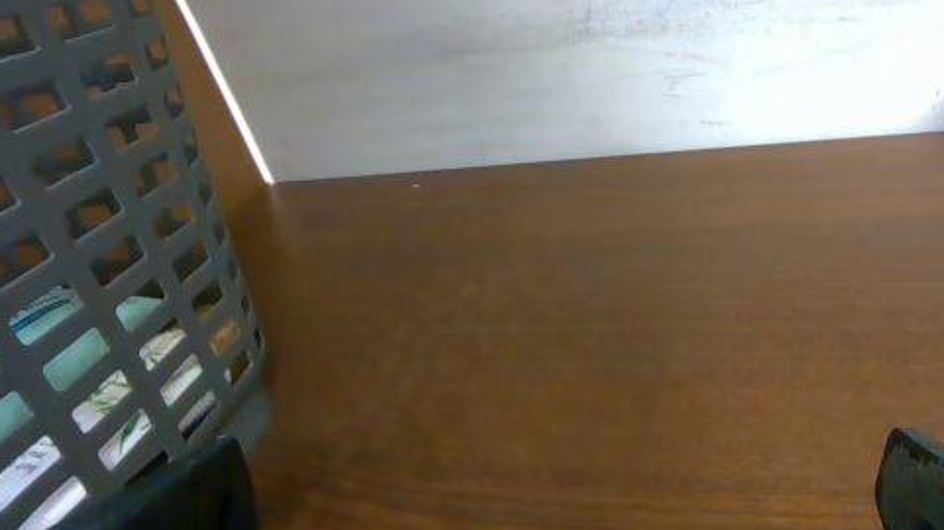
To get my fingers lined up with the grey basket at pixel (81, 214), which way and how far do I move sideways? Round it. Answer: 20 centimetres left.
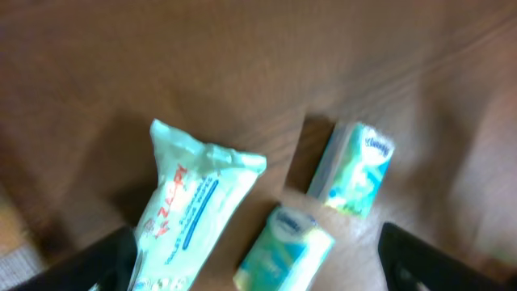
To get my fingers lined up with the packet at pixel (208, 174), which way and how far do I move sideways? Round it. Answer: 3 centimetres left.
